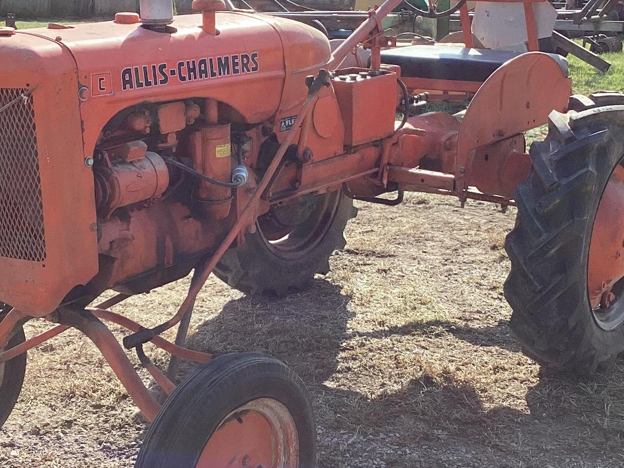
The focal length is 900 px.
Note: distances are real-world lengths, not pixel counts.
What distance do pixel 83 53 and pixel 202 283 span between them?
86 centimetres

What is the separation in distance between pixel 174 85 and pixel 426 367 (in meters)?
1.76

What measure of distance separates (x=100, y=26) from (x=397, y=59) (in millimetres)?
2139

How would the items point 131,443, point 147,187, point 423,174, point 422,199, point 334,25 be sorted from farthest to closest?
1. point 334,25
2. point 422,199
3. point 423,174
4. point 131,443
5. point 147,187

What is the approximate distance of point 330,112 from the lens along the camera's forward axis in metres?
3.46

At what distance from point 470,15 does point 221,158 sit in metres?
2.68

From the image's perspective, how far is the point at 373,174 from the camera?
13.0 ft

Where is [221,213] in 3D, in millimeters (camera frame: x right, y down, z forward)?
(-306, -68, 3056)

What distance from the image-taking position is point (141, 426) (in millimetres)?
3385

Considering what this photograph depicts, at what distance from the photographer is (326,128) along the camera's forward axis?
137 inches

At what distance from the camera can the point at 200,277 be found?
2.98 metres

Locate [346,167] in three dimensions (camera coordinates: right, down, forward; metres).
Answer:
(0.14, -0.27, 3.72)

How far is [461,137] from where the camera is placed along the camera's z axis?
149 inches

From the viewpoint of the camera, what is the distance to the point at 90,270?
257 centimetres

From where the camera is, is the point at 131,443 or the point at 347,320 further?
the point at 347,320

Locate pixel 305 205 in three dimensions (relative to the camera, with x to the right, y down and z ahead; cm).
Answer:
(-3, -14, 443)

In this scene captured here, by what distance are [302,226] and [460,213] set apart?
173 cm

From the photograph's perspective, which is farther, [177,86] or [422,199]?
[422,199]

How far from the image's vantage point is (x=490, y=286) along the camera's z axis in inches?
186

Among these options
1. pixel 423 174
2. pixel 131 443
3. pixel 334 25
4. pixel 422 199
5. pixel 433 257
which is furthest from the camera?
pixel 334 25

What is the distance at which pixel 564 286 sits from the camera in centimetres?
329

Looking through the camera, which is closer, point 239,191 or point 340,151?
point 239,191

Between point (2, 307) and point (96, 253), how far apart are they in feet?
2.87
